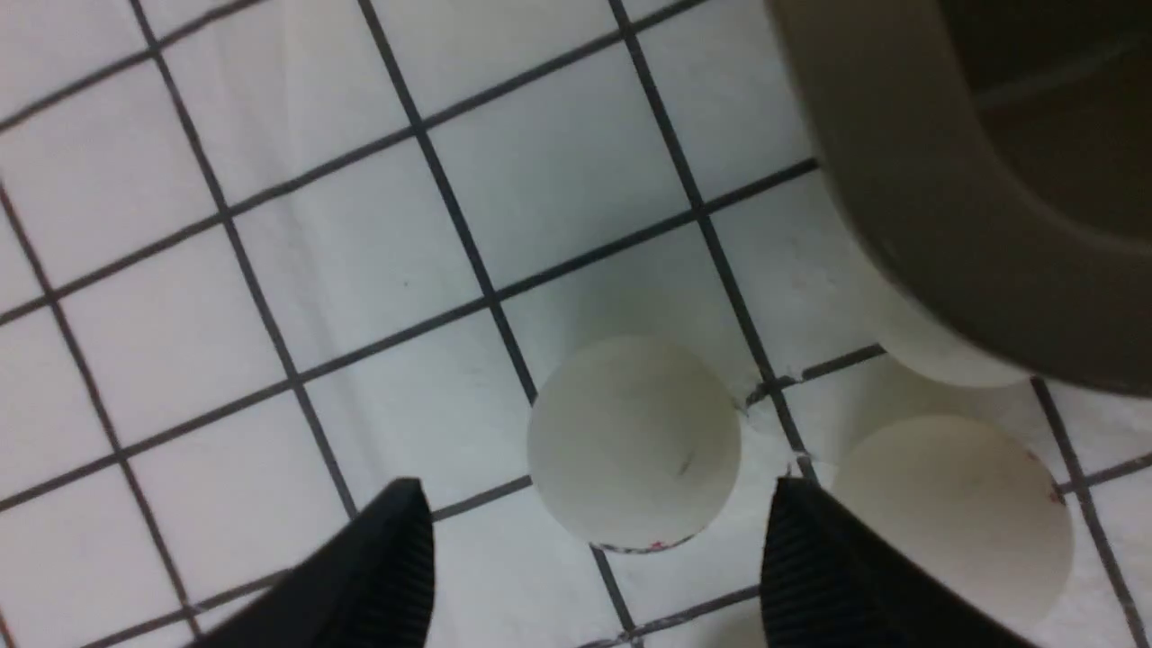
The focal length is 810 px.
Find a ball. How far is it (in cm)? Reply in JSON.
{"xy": [635, 442], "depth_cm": 14.5}
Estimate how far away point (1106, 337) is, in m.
0.076
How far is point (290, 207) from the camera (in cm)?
17.5
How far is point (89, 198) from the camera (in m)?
0.180
